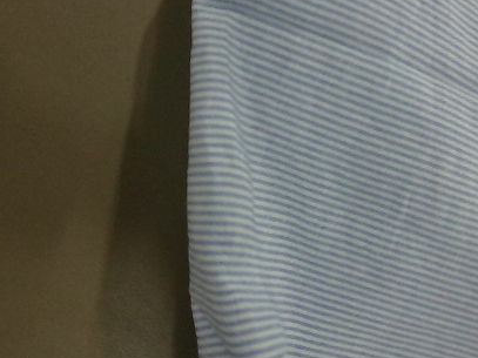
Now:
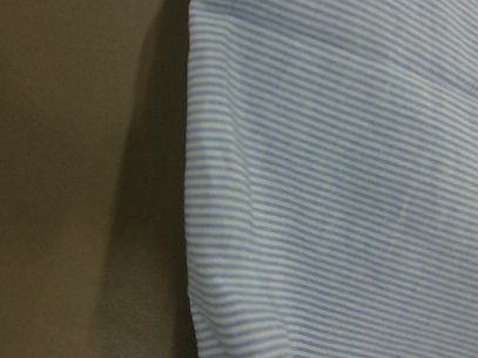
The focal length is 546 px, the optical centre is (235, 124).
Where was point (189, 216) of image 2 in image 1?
[192, 213]
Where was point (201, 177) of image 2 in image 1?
[204, 174]
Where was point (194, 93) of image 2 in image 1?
[196, 88]
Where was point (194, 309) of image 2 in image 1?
[195, 306]
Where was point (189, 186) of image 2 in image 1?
[192, 183]
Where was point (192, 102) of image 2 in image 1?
[194, 98]
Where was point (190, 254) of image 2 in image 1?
[193, 251]
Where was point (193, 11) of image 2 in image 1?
[195, 6]
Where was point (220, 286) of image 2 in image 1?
[223, 284]
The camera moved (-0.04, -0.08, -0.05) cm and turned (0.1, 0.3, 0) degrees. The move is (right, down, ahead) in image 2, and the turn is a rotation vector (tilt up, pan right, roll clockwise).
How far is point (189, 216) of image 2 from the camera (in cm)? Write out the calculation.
Same point in image 1: (192, 213)
Lens distortion: small
Corrected for the turn = (192, 213) rotated by (-0.1, -0.3, 0) degrees = (189, 214)
Disparity in y = 214 − 216 = -2 px, too small to triangulate
Depth by eye ≈ 14.4 cm
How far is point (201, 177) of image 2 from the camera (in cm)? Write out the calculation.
Same point in image 1: (204, 174)
Lens distortion: small
Corrected for the turn = (204, 174) rotated by (-0.1, -0.3, 0) degrees = (201, 175)
Disparity in y = 175 − 177 = -2 px, too small to triangulate
Depth by eye ≈ 14.4 cm
